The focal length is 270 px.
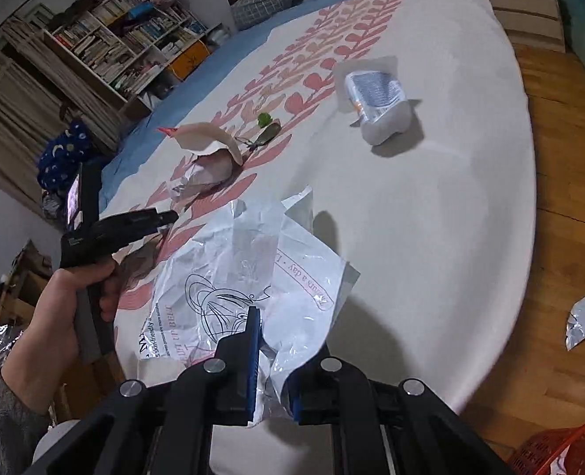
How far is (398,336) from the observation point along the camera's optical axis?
131 mm

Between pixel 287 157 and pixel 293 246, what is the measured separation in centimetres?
16.3

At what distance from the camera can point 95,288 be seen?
228mm

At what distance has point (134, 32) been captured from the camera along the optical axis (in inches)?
61.62

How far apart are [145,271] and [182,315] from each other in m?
0.16

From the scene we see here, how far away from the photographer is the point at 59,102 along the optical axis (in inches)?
55.83

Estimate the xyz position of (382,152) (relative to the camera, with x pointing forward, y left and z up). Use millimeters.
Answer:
(199, -71, 67)

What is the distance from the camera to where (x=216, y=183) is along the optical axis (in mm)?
316

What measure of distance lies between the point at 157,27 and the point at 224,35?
0.66 meters

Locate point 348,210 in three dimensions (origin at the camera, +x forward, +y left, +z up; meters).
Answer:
(0.181, -0.038, 0.018)

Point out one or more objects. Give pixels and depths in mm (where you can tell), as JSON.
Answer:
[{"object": "bookshelf", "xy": [124, 47], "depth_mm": 1550}, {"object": "wooden floor", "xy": [568, 175]}, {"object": "crinkled white plastic bag", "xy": [252, 281], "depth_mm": 127}, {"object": "red mesh basket", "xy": [577, 452]}, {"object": "blue label", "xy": [377, 98], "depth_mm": 188}, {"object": "bedspread", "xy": [445, 210], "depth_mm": 155}]

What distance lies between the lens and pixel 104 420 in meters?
0.05

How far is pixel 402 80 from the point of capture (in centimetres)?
24.5

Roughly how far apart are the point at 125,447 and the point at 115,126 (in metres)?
2.60

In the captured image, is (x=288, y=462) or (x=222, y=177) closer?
(x=288, y=462)

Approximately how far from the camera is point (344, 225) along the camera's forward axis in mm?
176

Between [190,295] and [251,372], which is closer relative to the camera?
[251,372]

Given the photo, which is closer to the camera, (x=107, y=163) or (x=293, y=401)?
(x=293, y=401)
